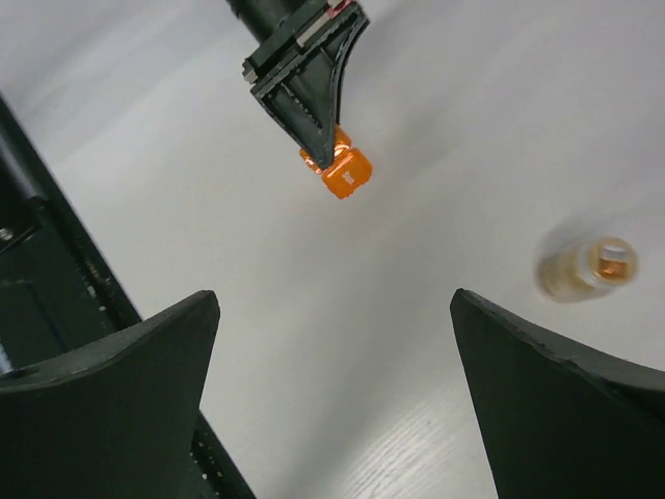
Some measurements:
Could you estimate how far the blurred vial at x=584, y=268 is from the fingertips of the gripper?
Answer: About 26.4 cm.
